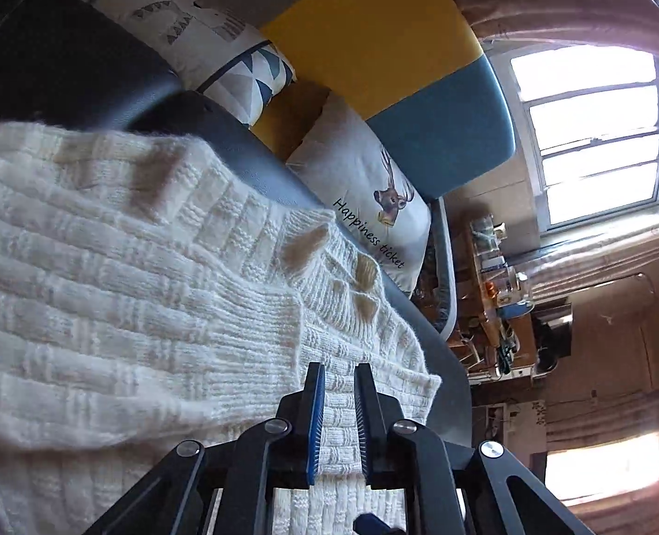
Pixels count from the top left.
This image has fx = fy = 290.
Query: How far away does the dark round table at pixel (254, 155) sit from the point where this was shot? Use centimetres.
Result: 25.6 cm.
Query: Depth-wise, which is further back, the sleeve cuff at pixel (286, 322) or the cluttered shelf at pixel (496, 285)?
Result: The cluttered shelf.
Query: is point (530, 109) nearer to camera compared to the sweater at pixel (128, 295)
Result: Nope.
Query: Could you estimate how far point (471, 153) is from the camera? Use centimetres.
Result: 78.6 cm.
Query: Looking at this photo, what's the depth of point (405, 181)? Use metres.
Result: 0.763 m.
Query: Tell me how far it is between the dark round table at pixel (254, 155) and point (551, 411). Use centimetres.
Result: 316.1 cm.
